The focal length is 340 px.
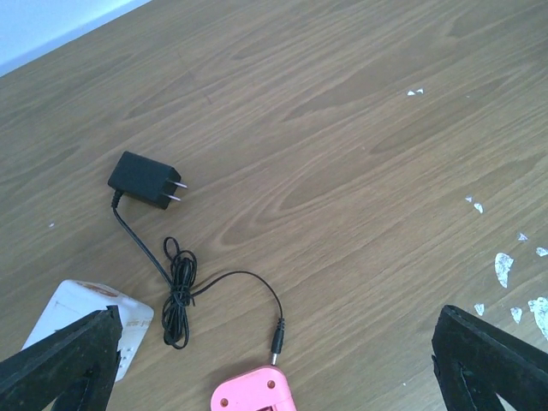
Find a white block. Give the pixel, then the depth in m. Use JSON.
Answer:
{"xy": [128, 318], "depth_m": 0.230}

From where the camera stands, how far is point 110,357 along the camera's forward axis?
0.090 metres

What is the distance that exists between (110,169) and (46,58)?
166 mm

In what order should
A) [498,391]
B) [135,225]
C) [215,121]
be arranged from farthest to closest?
[215,121]
[135,225]
[498,391]

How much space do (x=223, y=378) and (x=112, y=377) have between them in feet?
0.614

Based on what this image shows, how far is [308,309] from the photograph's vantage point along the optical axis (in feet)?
0.883

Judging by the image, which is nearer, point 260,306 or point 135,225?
point 260,306

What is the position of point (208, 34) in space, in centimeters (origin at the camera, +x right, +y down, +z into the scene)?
(-6.9, -18.8, 36.0)

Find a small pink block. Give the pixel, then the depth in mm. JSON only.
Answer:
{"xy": [253, 392], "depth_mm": 239}

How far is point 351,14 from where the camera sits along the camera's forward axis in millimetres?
356

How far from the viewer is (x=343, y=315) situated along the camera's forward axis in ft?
0.873

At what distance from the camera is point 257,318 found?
0.885 ft

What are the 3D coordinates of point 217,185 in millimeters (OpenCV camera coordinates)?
(-51, -22, 306)

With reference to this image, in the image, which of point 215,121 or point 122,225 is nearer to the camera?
point 122,225

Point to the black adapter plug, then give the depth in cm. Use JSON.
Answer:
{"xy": [144, 181], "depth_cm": 28.3}

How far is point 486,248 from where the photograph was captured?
274 millimetres

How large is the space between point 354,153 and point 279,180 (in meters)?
0.073

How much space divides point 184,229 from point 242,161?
0.081 m

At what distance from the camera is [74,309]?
0.736 feet

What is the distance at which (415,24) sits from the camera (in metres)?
0.346
